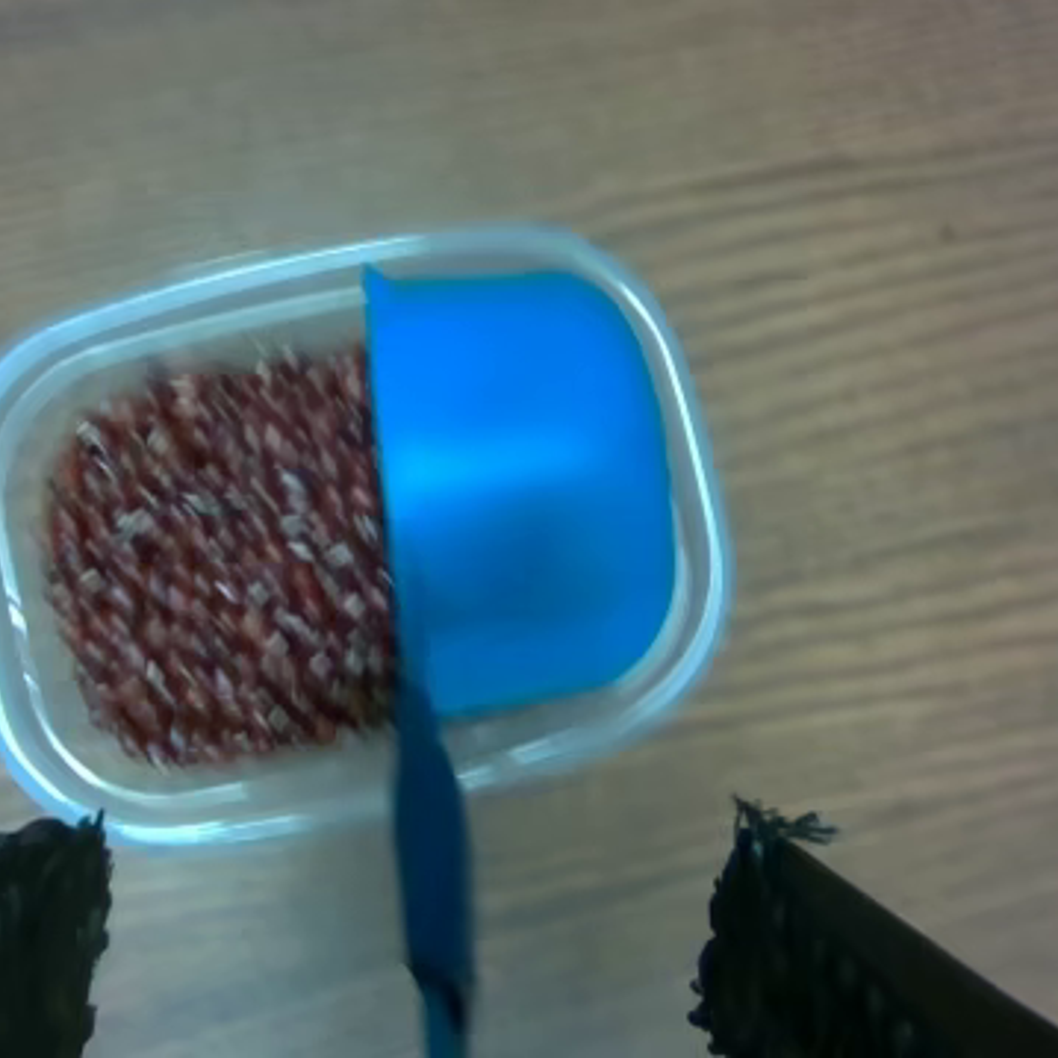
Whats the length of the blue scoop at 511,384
7.9 centimeters
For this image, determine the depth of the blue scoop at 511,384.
16.1 centimeters
